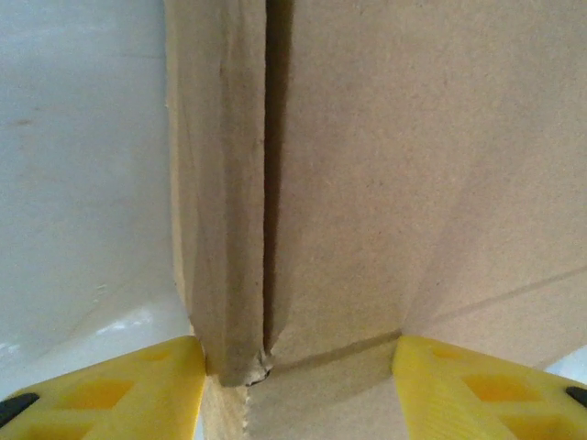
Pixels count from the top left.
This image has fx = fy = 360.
(1) If the hand keeps moving straight where it points, how far until the fingertips are level with the paper box at pixel (384,165)?
Solution: 1.1 cm
(2) How far to the side of the end effector does the paper box at pixel (384,165) lie?
Solution: right: 1.9 cm
(3) In the wrist cam view, is the paper box at pixel (384,165) up or down from where the gripper points, and by how much?
Solution: up: 4.7 cm
